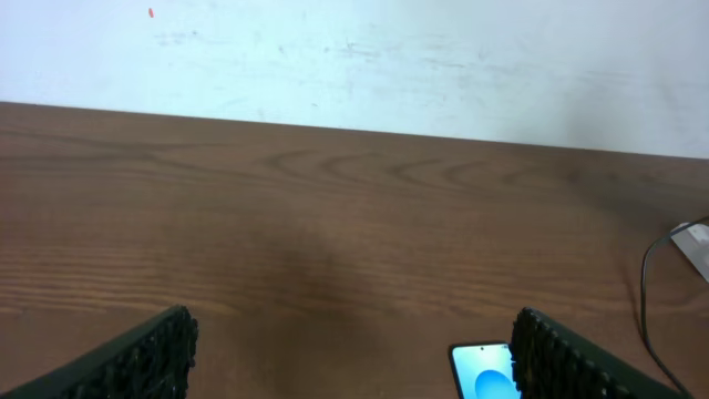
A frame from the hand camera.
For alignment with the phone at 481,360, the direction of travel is right.
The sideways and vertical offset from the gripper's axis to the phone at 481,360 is 13.5 cm right and 25.5 cm down.
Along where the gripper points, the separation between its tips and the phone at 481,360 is 20.2 cm.
